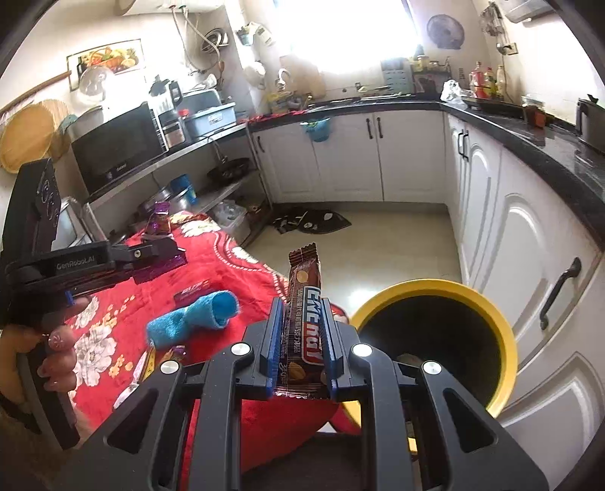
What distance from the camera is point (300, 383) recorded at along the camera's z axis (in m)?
0.094

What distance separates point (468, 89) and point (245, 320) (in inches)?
72.45

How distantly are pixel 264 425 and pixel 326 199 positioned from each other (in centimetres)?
152.9

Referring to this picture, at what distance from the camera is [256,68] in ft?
4.708

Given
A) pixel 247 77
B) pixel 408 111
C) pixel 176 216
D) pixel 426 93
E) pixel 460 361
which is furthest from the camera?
pixel 247 77

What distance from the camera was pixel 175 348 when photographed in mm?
256

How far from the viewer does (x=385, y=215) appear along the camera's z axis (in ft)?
4.859

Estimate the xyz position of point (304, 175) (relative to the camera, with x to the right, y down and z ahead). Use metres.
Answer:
(0.027, -0.504, 1.552)

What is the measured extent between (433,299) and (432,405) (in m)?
0.347

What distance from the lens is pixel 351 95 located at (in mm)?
1520

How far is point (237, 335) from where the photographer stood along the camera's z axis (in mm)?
287

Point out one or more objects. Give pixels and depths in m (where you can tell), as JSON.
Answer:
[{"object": "white cabinets", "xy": [529, 234]}, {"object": "brown bar wrapper", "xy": [304, 302], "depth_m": 0.111}]

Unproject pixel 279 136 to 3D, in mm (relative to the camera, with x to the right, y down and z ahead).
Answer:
(-144, -750, 1426)

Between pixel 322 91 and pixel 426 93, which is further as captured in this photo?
pixel 322 91

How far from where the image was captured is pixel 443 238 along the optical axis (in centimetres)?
114.9

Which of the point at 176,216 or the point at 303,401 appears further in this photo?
the point at 176,216

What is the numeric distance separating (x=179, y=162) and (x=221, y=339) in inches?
59.73

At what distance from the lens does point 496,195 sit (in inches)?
16.68
